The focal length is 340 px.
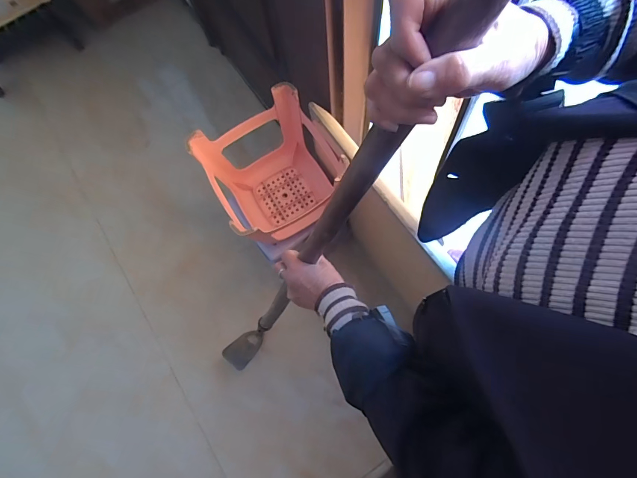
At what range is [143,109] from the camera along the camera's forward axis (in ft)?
4.74

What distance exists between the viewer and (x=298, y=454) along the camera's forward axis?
101.6 cm

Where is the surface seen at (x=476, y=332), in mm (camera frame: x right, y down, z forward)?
(106, 63, 227)

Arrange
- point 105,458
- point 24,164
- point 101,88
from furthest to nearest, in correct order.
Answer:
1. point 101,88
2. point 24,164
3. point 105,458

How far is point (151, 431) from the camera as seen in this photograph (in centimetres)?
106.0

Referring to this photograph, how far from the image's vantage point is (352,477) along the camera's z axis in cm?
97.8

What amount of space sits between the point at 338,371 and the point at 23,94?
1.59m

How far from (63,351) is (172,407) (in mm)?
409

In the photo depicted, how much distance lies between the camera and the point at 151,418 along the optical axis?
1.07 meters

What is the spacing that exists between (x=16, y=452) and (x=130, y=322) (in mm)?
523

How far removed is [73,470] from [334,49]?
4.559ft

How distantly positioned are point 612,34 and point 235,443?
1196 mm

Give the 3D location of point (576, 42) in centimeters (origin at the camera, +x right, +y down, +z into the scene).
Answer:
(17.0, -13.0, 22.3)

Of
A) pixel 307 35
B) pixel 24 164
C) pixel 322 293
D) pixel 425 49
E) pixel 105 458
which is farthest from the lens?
pixel 24 164

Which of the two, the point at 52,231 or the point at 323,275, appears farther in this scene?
the point at 52,231

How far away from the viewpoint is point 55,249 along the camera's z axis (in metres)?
1.29

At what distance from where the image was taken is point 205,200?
1.20 meters

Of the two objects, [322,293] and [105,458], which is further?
[105,458]

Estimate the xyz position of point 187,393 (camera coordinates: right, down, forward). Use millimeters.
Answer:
(-419, 494, 1077)

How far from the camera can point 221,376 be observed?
3.545 ft

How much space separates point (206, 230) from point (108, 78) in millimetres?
814

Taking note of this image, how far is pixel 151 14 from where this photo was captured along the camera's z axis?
1.40 metres

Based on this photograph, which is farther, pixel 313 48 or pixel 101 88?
pixel 101 88
